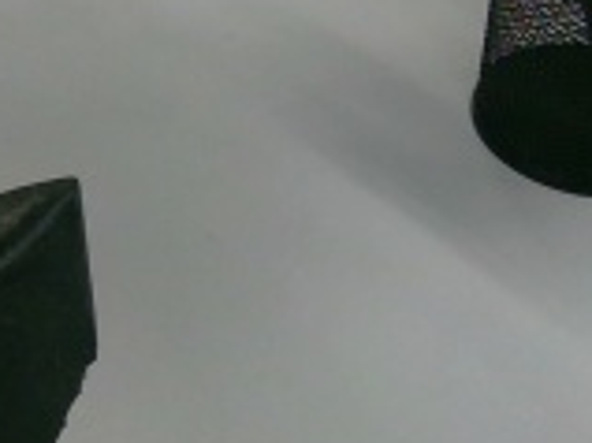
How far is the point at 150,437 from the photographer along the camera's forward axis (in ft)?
0.684

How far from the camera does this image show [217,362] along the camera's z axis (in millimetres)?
223

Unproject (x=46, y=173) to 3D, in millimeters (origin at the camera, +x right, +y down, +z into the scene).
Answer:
(-82, -17, 277)

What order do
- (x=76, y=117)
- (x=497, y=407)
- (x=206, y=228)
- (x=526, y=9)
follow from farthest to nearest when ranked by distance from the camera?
1. (x=76, y=117)
2. (x=206, y=228)
3. (x=526, y=9)
4. (x=497, y=407)

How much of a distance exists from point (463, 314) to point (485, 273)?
0.017 m

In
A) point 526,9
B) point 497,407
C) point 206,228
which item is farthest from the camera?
point 206,228

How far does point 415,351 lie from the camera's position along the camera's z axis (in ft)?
0.728

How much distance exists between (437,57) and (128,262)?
5.79 inches

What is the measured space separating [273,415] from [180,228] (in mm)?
72

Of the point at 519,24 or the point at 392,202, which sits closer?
the point at 519,24

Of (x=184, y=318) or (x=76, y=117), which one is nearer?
(x=184, y=318)

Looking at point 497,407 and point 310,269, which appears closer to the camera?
point 497,407

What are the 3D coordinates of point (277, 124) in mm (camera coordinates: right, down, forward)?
(-6, -35, 291)

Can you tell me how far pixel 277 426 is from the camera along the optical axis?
0.209 meters

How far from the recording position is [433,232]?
0.826 feet

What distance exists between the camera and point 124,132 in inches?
11.42

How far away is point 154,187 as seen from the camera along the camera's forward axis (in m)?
0.271

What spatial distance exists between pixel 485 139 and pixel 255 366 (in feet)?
0.387

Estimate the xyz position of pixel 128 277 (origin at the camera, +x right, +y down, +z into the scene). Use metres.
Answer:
(-0.048, 0.016, 0.244)

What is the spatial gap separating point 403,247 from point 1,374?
18.4 centimetres

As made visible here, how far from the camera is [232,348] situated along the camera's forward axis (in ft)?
0.740

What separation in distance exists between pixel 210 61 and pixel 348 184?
3.43 inches

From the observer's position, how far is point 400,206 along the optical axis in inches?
10.24
